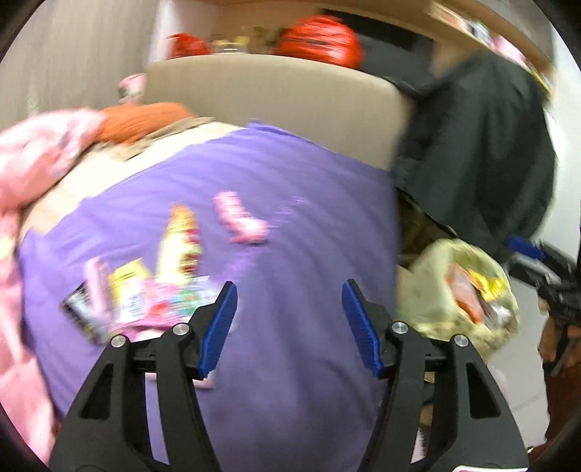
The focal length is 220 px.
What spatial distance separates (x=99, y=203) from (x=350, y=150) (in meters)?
0.79

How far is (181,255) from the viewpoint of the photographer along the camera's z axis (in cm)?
26.6

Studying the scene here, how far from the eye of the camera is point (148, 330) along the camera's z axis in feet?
0.56

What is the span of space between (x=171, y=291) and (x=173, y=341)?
0.18 metres

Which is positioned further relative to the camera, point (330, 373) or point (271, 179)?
point (271, 179)

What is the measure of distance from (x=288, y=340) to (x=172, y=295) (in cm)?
13.8

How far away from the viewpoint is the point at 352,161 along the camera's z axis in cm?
70.6

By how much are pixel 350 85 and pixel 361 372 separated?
2.681 feet

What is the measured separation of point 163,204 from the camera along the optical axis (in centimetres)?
36.3

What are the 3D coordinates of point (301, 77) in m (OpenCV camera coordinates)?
(0.051, -0.577, 0.684)

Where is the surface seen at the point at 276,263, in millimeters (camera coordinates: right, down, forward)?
(-16, 44, 306)

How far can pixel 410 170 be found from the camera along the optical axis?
612 millimetres

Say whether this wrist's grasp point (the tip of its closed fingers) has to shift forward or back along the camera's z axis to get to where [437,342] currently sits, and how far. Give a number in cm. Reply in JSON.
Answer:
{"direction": "back", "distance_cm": 6.7}

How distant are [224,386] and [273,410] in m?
0.05

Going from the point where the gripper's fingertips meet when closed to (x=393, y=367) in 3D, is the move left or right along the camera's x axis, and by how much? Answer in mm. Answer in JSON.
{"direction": "right", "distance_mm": 35}

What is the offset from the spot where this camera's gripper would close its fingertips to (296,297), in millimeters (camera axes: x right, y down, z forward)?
(11, 46, 135)

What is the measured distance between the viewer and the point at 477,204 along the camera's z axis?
483mm

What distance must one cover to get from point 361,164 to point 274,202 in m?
0.43

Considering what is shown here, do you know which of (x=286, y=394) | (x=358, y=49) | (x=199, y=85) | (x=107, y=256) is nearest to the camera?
(x=286, y=394)

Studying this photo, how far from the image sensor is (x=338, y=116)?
2.347ft

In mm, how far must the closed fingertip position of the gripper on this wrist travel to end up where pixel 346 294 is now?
38

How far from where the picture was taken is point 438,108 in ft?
1.63

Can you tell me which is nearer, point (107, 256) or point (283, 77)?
point (107, 256)

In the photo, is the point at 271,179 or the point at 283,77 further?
the point at 283,77

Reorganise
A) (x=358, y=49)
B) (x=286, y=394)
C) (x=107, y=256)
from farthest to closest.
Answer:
(x=358, y=49)
(x=107, y=256)
(x=286, y=394)

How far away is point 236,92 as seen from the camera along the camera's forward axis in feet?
2.60

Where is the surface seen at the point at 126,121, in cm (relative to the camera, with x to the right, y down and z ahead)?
(-57.2, -38.9, 55.8)
